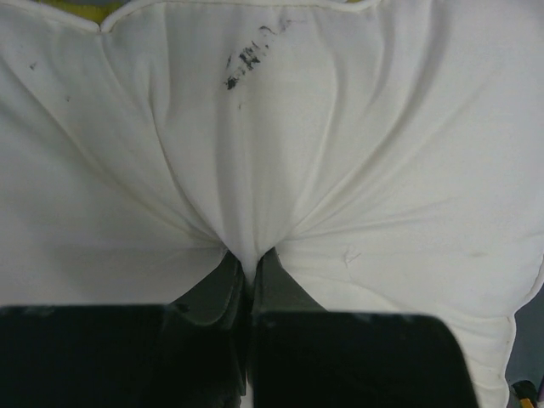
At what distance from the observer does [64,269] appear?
15.3 centimetres

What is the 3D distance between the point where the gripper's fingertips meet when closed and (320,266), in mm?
29

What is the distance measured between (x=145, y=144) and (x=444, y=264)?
149mm

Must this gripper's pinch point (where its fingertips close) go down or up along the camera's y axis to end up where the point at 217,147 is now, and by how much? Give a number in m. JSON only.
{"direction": "up", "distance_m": 0.039}

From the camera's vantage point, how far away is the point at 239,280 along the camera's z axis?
9.6 cm

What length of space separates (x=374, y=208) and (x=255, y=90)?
0.07 m

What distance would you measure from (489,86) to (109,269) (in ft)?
0.61

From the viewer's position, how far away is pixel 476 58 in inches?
5.31

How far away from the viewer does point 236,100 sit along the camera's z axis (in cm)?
11.9

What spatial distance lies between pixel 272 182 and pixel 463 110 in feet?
0.29

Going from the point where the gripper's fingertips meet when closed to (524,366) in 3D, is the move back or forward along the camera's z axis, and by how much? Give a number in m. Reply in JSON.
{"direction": "forward", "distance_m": 0.249}

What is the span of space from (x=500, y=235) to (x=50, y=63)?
0.688 ft

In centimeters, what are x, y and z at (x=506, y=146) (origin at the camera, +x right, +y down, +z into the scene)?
(10.7, -2.8, 14.9)

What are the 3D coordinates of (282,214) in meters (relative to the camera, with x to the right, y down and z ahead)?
(0.005, 0.003, 0.129)

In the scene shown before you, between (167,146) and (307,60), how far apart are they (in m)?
0.06

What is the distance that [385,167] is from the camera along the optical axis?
0.14 meters

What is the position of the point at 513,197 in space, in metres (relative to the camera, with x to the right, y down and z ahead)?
(0.117, -0.005, 0.159)

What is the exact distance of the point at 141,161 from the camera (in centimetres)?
12.5

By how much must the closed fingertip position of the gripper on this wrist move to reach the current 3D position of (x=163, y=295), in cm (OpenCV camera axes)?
(-4.6, 2.5, 0.9)

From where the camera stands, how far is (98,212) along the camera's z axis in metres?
0.14

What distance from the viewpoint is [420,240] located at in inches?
6.14

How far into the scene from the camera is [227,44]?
0.380ft
